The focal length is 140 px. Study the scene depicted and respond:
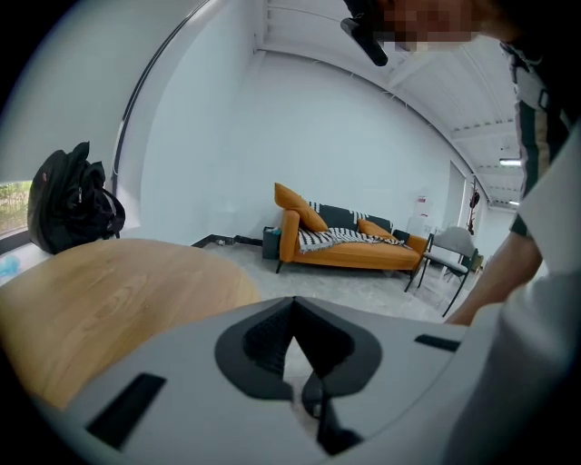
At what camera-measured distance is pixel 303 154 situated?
1.466m

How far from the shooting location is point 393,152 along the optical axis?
156.8cm

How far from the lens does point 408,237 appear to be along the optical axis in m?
1.448

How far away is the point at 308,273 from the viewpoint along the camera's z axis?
1213 mm

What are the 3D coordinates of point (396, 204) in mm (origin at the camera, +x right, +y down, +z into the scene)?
(1589, -408, 1762)

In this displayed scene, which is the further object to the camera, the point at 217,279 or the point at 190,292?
the point at 217,279

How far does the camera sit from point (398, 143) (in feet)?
5.053

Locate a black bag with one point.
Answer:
(70, 198)

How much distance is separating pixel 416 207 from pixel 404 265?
4.180 ft

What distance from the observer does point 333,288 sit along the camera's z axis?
1040 mm

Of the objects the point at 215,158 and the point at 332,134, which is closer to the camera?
the point at 215,158

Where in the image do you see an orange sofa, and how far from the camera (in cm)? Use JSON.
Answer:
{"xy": [349, 254], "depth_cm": 108.3}

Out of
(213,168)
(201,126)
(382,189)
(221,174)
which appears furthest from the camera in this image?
(382,189)

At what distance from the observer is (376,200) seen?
1.708 metres

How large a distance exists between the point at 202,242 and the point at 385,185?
7.947 ft

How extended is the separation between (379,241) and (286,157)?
1391mm

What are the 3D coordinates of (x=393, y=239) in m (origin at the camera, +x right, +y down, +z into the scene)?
(1.216, 0.091, 1.411)

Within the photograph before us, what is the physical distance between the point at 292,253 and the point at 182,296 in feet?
2.989

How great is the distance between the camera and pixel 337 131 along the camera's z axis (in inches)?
56.53
